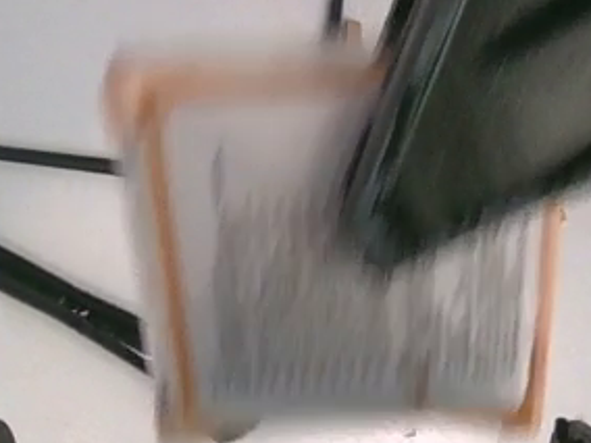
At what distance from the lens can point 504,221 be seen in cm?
14.3

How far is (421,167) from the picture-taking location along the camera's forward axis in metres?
0.136

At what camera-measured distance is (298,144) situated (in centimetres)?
14.0

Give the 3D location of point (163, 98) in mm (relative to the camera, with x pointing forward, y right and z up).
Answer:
(137, -20, 18)

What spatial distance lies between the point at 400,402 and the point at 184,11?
0.814 ft

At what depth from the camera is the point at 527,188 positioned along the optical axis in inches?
5.46

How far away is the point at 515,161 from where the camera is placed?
0.137 m

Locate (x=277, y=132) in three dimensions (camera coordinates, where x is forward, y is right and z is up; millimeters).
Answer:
(139, -3, 13)

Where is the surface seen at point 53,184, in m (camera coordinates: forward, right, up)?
(0.331, -0.089, 0.013)

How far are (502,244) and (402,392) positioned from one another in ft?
0.097

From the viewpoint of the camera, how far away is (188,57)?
359mm

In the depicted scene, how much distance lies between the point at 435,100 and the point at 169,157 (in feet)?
0.134

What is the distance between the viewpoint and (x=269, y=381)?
14.7 cm

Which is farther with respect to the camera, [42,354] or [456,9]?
[42,354]

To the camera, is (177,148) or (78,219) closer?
(177,148)

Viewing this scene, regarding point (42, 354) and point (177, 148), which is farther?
point (42, 354)

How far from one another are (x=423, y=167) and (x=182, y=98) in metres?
0.038

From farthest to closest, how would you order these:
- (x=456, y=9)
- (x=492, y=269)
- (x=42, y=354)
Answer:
(x=42, y=354) → (x=492, y=269) → (x=456, y=9)

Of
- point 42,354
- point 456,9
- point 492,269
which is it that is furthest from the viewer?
point 42,354

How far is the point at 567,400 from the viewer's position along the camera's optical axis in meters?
0.392

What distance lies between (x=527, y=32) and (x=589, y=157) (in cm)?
2.2

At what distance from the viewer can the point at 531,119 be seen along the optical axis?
0.135m
